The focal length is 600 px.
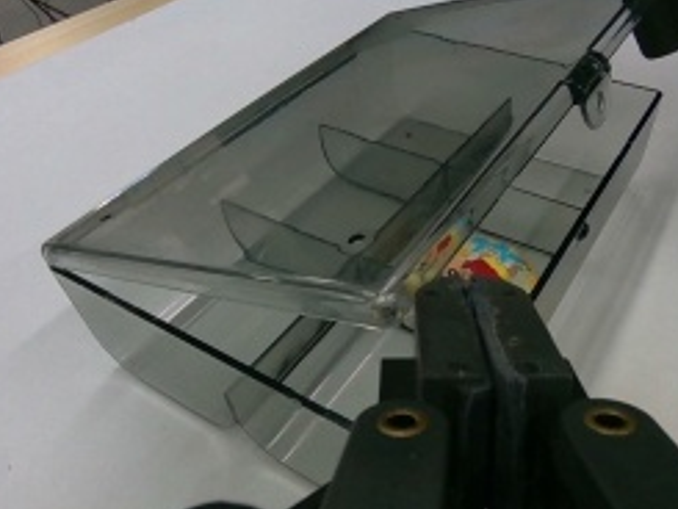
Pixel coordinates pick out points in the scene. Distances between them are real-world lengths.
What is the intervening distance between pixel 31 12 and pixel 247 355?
1.67 meters

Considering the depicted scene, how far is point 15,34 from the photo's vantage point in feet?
5.18

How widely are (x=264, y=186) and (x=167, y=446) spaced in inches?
4.00

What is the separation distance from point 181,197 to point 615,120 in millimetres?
169

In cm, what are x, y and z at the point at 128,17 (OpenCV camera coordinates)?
(-16.2, -18.5, 50.4)

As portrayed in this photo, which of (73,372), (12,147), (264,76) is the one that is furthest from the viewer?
(264,76)

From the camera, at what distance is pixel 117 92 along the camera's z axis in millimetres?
358

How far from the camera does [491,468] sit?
65 millimetres

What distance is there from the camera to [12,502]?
0.17 m

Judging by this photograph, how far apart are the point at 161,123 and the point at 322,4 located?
0.18 meters

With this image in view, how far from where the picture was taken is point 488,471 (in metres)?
0.07

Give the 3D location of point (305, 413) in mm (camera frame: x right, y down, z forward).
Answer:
(-7, 35, 134)

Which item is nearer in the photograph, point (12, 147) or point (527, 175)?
point (527, 175)

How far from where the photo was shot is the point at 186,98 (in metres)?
0.35

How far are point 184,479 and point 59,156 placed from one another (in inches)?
7.80

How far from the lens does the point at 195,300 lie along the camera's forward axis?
218mm

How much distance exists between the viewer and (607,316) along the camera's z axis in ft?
0.65

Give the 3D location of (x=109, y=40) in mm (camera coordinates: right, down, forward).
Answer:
(-146, -138, 416)

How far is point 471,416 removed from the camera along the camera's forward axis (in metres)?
0.06

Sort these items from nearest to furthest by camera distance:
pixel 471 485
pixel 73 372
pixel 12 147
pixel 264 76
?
pixel 471 485
pixel 73 372
pixel 12 147
pixel 264 76

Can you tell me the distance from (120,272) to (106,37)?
29.6 centimetres

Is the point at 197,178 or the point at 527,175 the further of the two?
the point at 527,175

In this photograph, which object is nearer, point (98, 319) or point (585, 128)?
point (98, 319)
